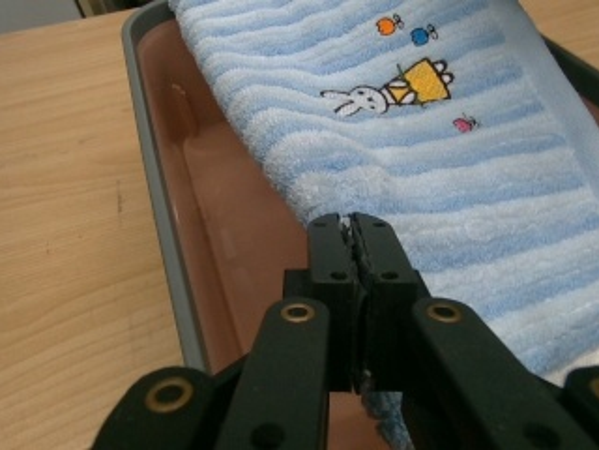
What is the depth value of point x=482, y=47?
around 18.3 centimeters
What is the depth value of point x=326, y=158?
around 14.4 centimeters
What is the depth value of point x=581, y=284?
around 13.9 centimeters
What is the depth value of point x=75, y=287?
around 22.2 centimeters
What is the depth value of point x=309, y=336?
around 6.5 centimeters
What is the depth value of point x=496, y=167?
around 16.5 centimeters
